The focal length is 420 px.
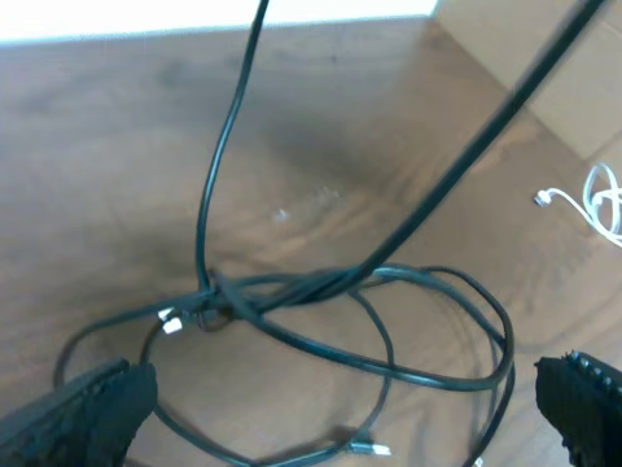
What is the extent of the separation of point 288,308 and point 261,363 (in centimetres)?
5.4

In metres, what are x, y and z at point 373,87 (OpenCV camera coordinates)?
(0.092, -0.211, 0.603)

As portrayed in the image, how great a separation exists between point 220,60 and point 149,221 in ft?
0.860

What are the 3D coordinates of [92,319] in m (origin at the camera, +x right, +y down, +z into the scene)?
(-0.159, 0.063, 0.322)

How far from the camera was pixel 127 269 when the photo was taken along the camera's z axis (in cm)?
35.1

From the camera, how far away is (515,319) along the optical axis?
42.7 cm

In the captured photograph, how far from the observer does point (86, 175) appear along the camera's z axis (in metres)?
0.391

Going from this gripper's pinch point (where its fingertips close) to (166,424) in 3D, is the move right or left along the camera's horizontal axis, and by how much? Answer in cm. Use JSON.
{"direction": "left", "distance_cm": 10.6}

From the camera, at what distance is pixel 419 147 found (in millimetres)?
552

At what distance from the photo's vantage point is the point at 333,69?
1.967ft

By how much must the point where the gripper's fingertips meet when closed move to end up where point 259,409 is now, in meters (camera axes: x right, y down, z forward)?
(-0.045, 0.096, 0.220)

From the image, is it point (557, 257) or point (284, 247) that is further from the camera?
point (557, 257)

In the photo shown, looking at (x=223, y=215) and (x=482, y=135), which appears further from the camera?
(x=482, y=135)

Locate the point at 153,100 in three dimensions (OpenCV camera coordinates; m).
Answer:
(-0.167, -0.142, 0.467)

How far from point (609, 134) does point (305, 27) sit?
50.1 cm

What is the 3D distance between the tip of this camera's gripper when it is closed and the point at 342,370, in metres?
0.266

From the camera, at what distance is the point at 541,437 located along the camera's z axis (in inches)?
14.11

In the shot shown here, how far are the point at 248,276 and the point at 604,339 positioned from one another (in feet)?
1.324

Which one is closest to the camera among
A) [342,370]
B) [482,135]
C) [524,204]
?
[342,370]

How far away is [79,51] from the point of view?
479mm

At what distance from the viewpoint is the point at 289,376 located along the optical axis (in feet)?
1.096

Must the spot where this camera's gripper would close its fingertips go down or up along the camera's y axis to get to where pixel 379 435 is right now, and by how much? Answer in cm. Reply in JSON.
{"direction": "down", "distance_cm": 12.4}

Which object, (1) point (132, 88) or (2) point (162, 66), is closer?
(1) point (132, 88)

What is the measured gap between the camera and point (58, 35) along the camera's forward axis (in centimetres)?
48.2

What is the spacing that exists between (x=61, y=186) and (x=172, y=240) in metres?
0.105

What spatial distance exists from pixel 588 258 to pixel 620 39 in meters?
0.326

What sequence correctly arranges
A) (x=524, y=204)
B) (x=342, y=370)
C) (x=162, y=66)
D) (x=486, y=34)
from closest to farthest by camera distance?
(x=342, y=370) → (x=162, y=66) → (x=524, y=204) → (x=486, y=34)
